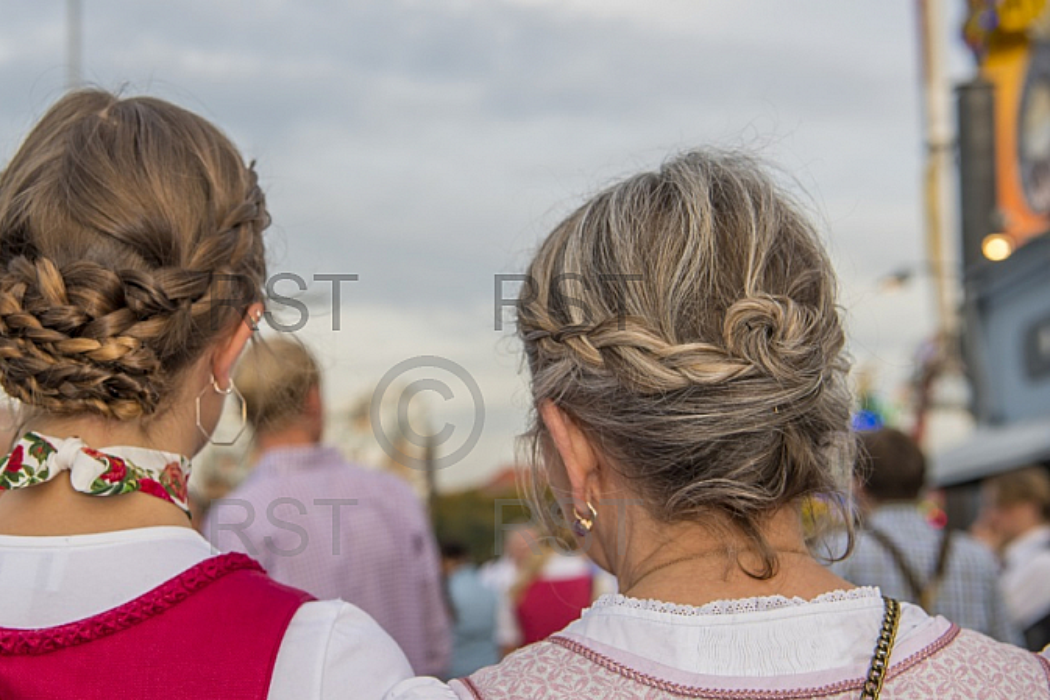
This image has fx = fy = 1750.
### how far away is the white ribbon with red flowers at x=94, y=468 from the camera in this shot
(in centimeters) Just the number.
110.7

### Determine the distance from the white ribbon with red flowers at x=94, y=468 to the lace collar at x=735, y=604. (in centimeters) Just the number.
40.8

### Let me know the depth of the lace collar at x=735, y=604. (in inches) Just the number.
41.0

